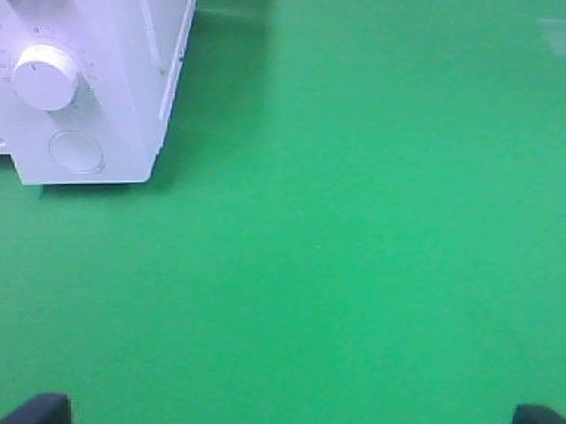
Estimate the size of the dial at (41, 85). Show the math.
Physical span ≈ 3.9 cm
Edge pixels: (31, 105), (61, 50)
Span in the image = √((61 − 31)² + (105 − 50)²) = 63 px
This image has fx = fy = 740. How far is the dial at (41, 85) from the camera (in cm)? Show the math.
Distance from the camera = focal length × physical span ÷ span in the image = 740 × 3.9 ÷ 63 = 45.8 cm
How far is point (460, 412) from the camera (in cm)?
40.0
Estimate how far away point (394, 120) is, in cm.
58.1
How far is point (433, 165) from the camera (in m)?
0.542
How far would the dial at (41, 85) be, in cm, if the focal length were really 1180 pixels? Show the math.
Distance from the camera = focal length × physical span ÷ span in the image = 1180 × 3.9 ÷ 63 = 73.0 cm
